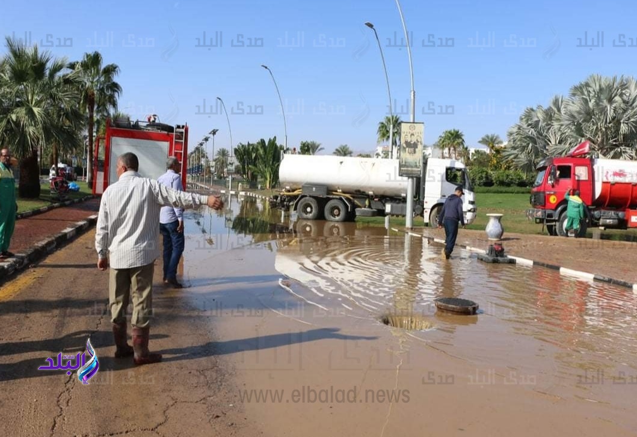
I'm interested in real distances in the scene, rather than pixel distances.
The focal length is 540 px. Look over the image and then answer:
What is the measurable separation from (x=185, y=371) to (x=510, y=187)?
5154cm

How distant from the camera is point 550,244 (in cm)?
1685

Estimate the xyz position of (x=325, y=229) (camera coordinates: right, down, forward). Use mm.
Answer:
(256, 418, 20842)

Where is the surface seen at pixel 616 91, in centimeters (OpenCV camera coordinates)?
(1705, -725, 3086)

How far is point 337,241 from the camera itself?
16309mm

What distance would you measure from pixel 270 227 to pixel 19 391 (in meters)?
16.0

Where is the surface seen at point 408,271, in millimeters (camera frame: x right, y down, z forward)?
(1851, 1086, 11078)

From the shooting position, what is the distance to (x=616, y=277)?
11.2m

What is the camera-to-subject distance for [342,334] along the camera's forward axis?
20.4ft

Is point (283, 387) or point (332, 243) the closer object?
point (283, 387)

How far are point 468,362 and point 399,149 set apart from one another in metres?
16.5

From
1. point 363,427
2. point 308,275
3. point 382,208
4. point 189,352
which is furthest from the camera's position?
point 382,208

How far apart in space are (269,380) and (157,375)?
3.20 feet

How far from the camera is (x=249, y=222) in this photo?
2215 cm

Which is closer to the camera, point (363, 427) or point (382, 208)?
point (363, 427)

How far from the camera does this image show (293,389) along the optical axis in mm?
4528

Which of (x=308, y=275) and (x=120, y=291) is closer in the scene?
(x=120, y=291)

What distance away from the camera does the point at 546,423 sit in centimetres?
400

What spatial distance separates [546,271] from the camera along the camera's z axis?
11842mm

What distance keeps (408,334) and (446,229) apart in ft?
22.6

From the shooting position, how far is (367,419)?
3.99m

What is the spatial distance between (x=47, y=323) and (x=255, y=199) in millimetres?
36204

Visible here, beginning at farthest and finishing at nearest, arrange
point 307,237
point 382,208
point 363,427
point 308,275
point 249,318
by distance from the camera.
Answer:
point 382,208
point 307,237
point 308,275
point 249,318
point 363,427
